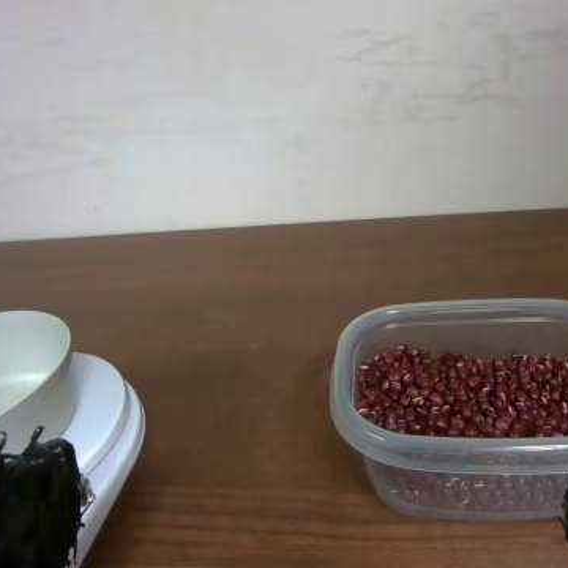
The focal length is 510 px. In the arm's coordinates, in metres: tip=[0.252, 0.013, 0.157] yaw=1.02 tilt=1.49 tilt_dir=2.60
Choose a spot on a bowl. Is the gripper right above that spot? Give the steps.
Bowl: at (442, 478)
Where the gripper would land: below the image
Gap right in the image ≈ 0.039 m
Gap up in the image ≈ 0.098 m
Image right, in the arm's axes = (cos(yaw), sin(yaw)) = (cos(1.02), sin(1.02)) = (0.523, 0.852)
Image up, in the arm's axes = (-sin(yaw), cos(yaw)) = (-0.852, 0.523)
Move = gap right · image right + gap up · image up = 0.039 · (0.523, 0.852) + 0.098 · (-0.852, 0.523) = (-0.063, 0.084) m
Goal = tip + move = (0.252, 0.013) + (-0.063, 0.084) = (0.189, 0.097) m
Length of the move = √((-0.063)² + 0.084²) = 0.105 m
Lined up (within 0.02 m)? 0.105 ≥ 0.02, so no
